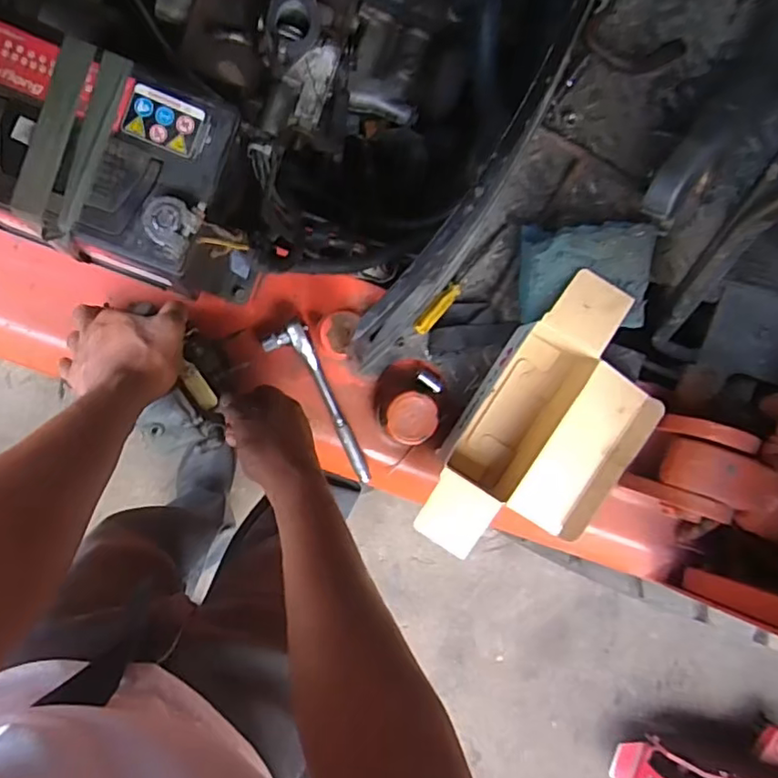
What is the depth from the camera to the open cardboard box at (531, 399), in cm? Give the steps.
Edge pixels: (631, 297), (458, 558)
Physical size across the view ≈ 33.3 cm
Size in pixels = √((631 - 458)² + (558 - 297)²) = 313 px
Focal length ≈ 600 px
Distance from the camera = focal length × physical size / size in pixels = 600 × 33.3 / 313 = 63.8 cm
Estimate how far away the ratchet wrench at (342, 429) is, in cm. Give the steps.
Edge pixels: (267, 335), (370, 479)
Physical size across the view ≈ 19.0 cm
Size in pixels = √((370 - 267)² + (479 - 335)²) = 177 px
Distance from the camera = focal length × physical size / size in pixels = 600 × 19.0 / 177 = 64.4 cm
